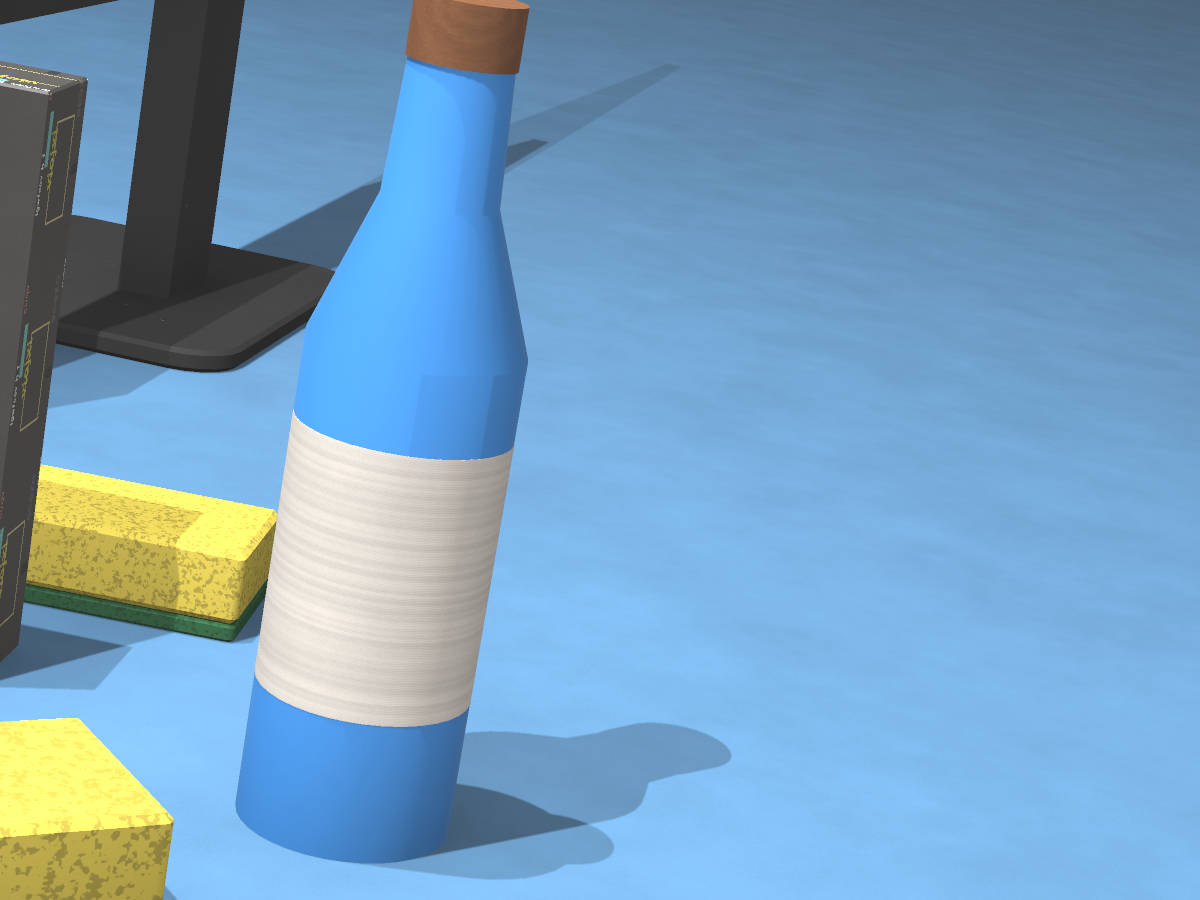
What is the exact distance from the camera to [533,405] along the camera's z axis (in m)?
1.251

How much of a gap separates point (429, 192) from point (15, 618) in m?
0.224

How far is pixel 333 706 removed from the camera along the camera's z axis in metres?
0.734

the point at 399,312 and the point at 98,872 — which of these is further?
the point at 399,312

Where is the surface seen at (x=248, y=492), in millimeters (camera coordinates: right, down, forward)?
(-134, 16, 1051)

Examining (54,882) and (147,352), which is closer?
(54,882)

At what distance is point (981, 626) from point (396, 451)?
1.285 feet

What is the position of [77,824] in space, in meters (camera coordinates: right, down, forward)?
(-0.125, 0.089, 0.661)

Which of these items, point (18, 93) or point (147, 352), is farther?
point (147, 352)

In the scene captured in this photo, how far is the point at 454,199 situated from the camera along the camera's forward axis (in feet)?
2.338

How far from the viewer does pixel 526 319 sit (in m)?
1.417

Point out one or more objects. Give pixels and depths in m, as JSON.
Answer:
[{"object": "bottle", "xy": [396, 474], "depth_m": 0.717}]

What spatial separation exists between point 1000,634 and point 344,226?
2.075ft

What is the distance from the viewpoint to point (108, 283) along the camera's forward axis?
1293 mm

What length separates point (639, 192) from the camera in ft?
6.041

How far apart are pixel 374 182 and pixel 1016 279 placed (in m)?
0.414

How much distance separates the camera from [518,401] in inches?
28.93

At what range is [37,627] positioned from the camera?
0.875 metres
